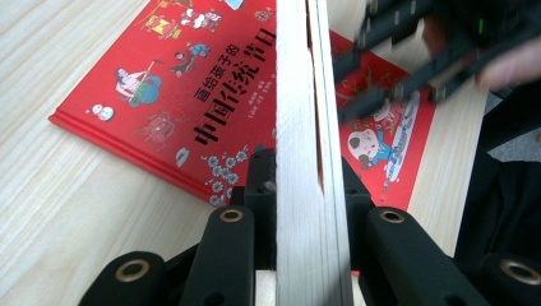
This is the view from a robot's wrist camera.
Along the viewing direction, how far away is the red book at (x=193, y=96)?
19.7 centimetres.
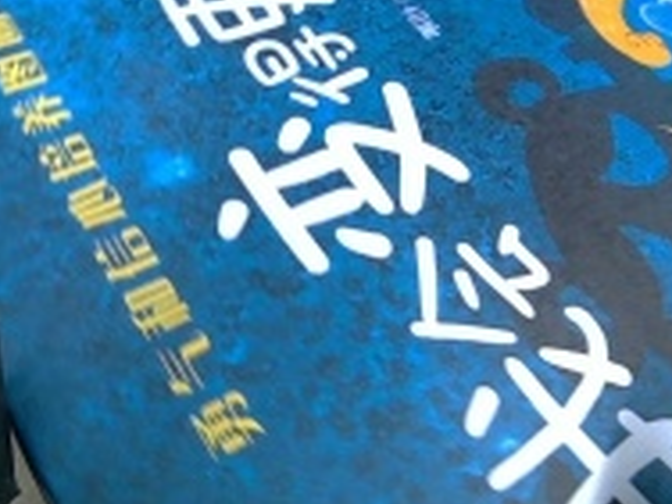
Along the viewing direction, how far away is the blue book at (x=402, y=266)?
11.0 centimetres.
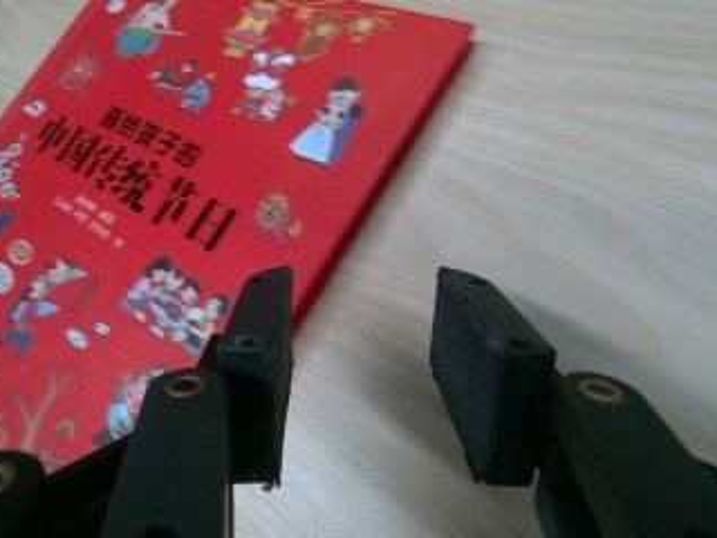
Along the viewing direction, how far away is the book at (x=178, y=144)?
16.2 centimetres.
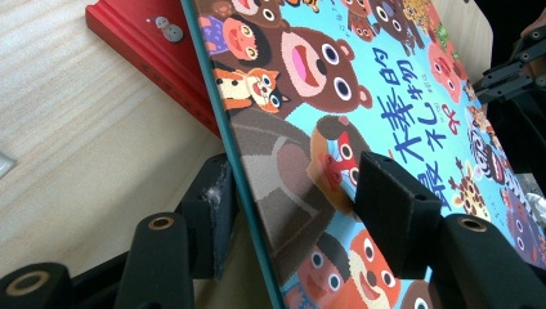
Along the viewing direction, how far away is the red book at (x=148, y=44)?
12.1 centimetres.
